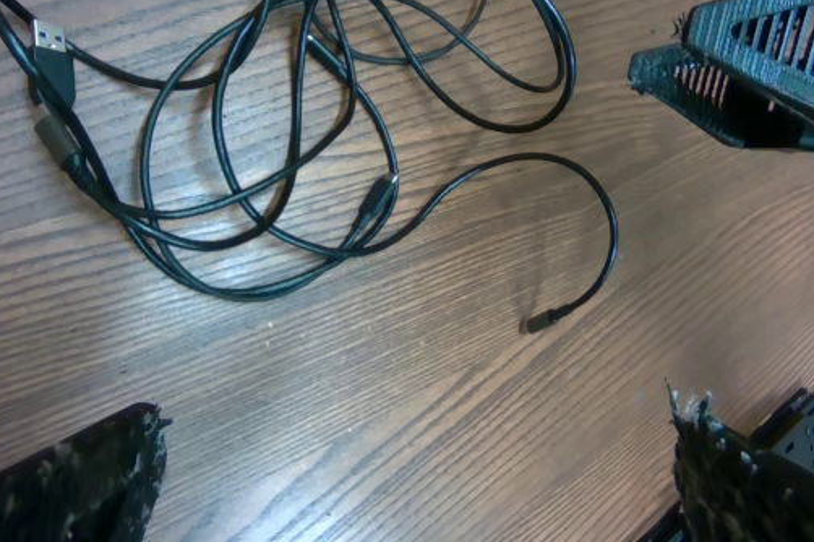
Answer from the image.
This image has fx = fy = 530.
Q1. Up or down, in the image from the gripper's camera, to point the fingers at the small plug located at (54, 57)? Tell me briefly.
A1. It's up.

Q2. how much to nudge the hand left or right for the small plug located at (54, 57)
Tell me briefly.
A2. 0.16 meters to the left.

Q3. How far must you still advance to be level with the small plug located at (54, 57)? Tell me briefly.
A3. It's 0.17 meters.

